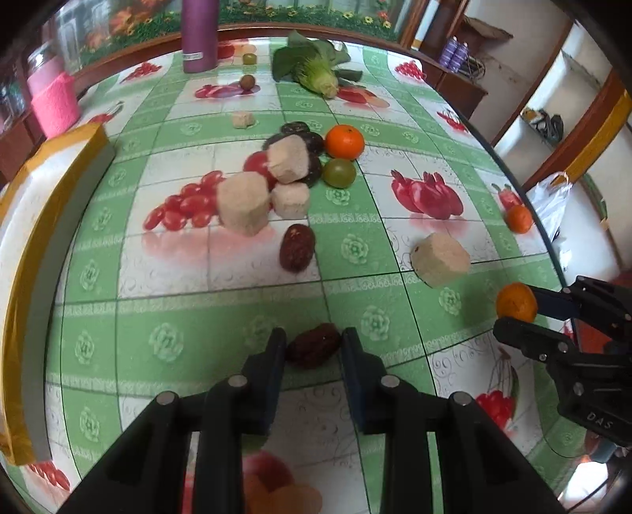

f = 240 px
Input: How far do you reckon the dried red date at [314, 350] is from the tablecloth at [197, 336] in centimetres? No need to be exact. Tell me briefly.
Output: 7 cm
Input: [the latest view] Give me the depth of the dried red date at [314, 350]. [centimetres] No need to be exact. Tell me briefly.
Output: Somewhere near 11 cm.
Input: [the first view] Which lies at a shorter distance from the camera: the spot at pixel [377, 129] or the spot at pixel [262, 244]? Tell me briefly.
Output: The spot at pixel [262, 244] is the nearer one.
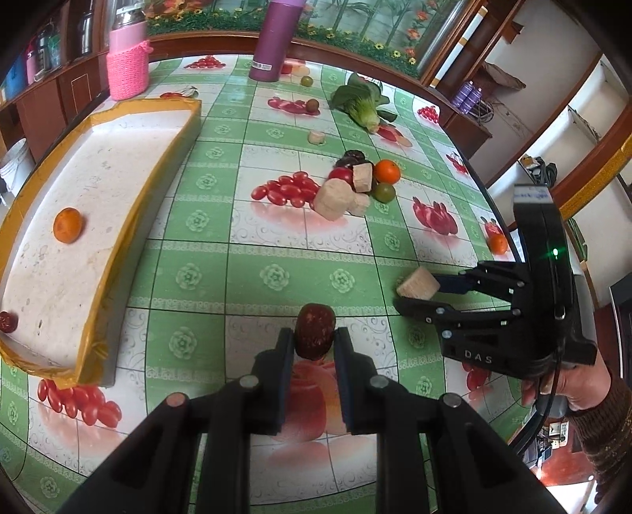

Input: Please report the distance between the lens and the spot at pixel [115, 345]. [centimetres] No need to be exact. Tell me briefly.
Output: Estimated at 12 cm.
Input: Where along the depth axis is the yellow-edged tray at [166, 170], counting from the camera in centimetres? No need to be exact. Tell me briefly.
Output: Estimated at 16 cm.
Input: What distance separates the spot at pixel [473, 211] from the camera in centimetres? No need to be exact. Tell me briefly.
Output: Roughly 36 cm.
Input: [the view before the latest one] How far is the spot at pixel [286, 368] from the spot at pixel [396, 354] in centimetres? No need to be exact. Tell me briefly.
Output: Best guess: 7 cm.
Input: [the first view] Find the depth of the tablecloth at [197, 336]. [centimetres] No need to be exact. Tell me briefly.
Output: Somewhere near 12 cm.
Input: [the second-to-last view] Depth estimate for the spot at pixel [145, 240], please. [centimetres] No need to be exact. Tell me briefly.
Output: 14 cm, roughly.
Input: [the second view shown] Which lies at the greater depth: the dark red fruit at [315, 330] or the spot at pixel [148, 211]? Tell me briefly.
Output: the spot at pixel [148, 211]
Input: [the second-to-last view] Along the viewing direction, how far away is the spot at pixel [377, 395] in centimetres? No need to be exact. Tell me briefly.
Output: Roughly 7 cm from the viewpoint.
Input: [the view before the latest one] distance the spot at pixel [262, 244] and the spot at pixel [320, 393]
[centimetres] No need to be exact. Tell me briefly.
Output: It's about 10 cm.
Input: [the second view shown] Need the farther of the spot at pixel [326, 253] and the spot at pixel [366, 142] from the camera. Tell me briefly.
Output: The spot at pixel [366, 142].
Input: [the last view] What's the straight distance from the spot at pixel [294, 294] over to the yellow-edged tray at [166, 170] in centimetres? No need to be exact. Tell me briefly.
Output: Somewhere around 15 cm.
